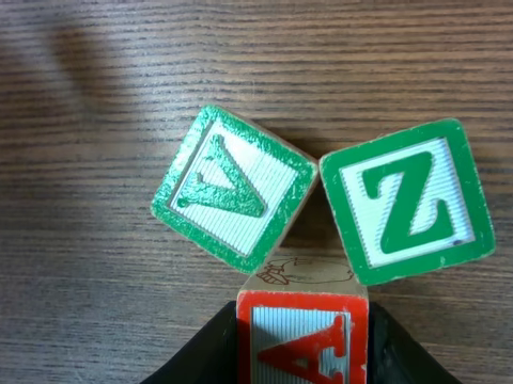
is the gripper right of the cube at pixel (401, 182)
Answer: No.
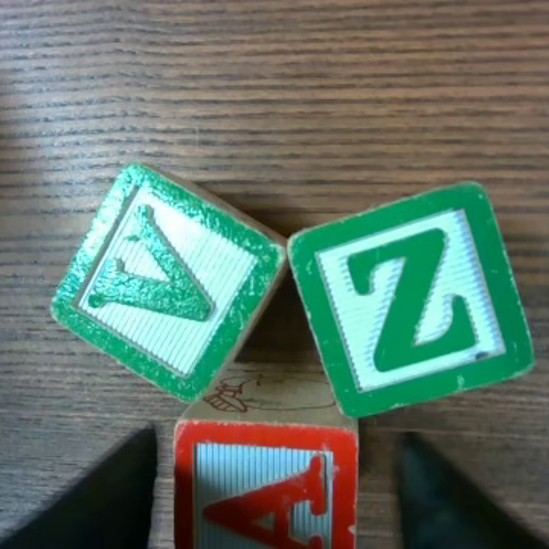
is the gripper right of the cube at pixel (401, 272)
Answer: No.
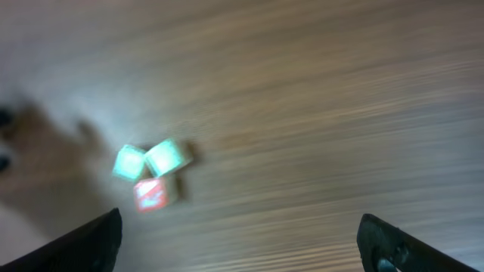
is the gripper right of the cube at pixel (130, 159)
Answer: Yes.
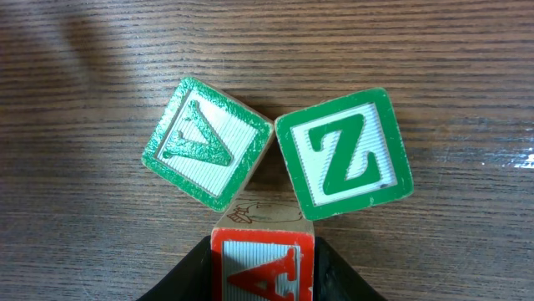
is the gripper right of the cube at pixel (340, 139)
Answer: No.
